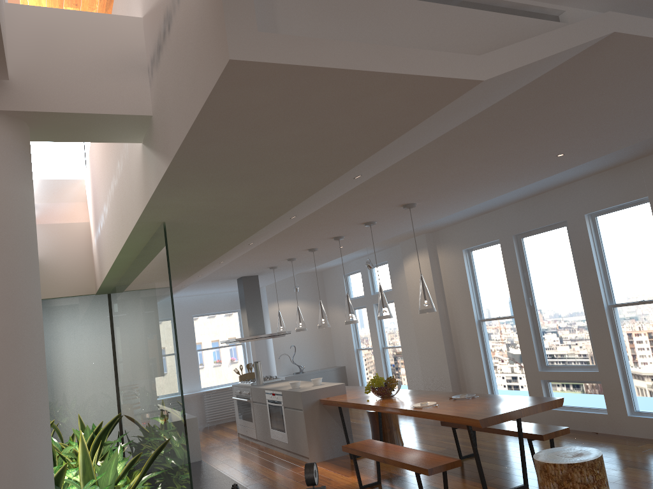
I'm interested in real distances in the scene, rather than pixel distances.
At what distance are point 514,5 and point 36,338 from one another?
232 cm

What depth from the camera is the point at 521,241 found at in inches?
276

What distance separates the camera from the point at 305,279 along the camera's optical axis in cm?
1177

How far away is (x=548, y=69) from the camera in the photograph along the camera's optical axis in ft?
8.16

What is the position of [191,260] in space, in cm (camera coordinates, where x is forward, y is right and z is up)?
(483, -115, -13)

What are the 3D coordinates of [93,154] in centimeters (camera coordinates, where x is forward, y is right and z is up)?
(537, -221, 86)

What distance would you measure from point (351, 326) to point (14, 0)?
7.50 m

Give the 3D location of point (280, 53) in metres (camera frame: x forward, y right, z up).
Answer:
(1.57, -0.13, 0.53)

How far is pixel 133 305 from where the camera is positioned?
4.62m

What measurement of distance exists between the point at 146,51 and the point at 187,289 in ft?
24.7

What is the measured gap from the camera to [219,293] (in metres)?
11.5

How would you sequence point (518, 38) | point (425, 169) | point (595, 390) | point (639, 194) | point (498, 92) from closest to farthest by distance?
point (518, 38) → point (498, 92) → point (425, 169) → point (639, 194) → point (595, 390)

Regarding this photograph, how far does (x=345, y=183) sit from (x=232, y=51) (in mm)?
1915

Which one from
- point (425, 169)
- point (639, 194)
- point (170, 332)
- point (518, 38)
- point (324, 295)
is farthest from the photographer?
point (324, 295)

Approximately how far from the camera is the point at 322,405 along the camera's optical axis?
6.79 meters

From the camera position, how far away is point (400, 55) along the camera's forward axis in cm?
175

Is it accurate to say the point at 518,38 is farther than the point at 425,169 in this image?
No

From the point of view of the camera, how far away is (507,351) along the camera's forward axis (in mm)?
7359

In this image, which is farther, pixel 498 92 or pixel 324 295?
pixel 324 295

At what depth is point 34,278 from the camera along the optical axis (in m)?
2.30

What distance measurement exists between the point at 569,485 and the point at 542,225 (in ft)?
11.4

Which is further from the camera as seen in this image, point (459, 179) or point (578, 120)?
point (459, 179)

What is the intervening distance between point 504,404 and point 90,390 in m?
4.31
